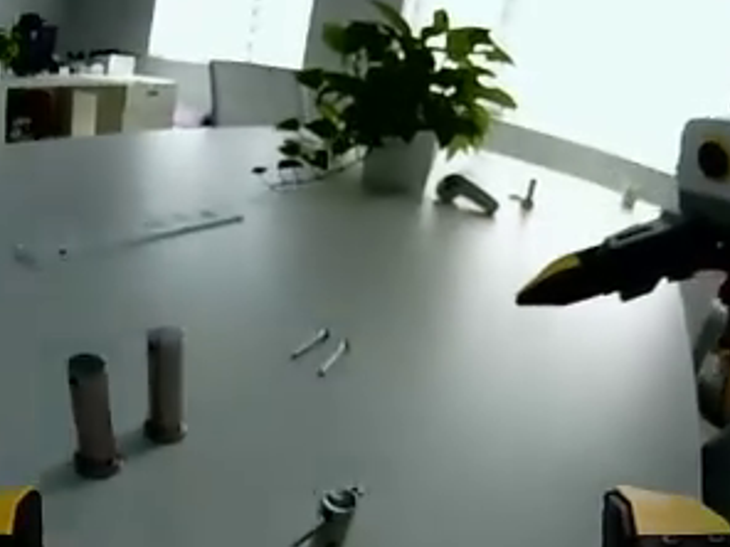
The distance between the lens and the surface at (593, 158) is 232.0 centimeters.
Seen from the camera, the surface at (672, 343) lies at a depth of 55.4 centimeters.
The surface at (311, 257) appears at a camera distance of 58.0 centimeters.
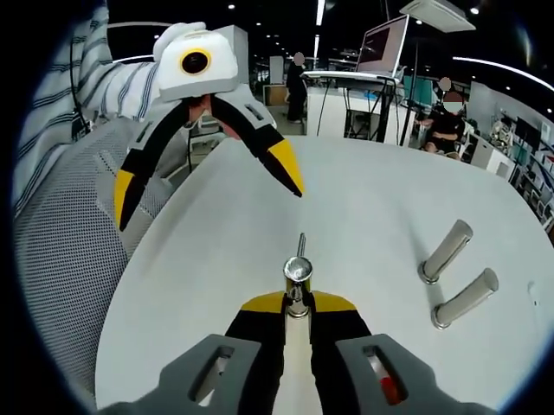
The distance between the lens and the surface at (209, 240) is 17.1 centimeters.
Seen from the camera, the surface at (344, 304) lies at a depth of 8.6 centimeters.
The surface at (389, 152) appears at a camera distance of 35.0 centimeters.
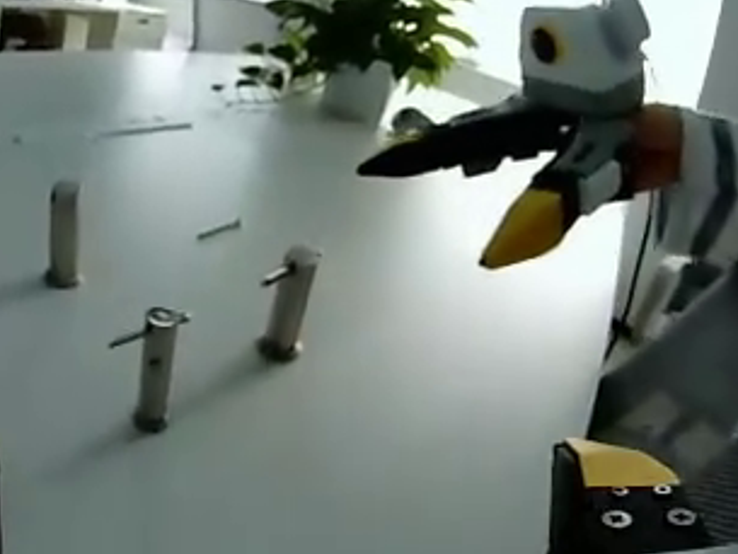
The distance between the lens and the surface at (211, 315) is 30.9 centimeters.
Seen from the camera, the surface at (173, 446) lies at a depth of 21.4 centimeters.
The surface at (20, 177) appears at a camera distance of 37.4 centimeters.
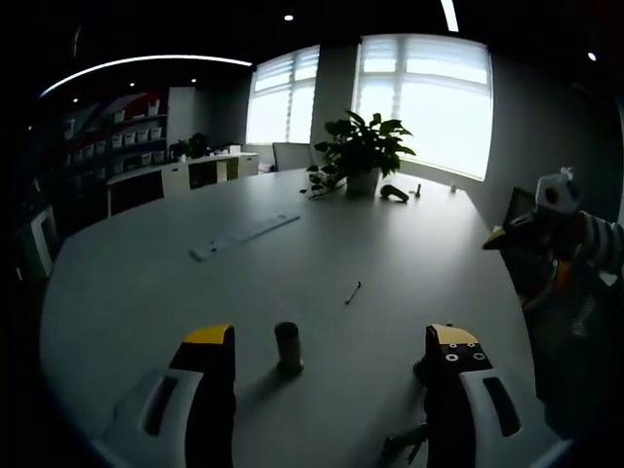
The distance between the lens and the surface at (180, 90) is 297.8 centimeters.
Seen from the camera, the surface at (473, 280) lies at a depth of 33.7 centimeters.
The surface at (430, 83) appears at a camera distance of 169.0 centimeters.
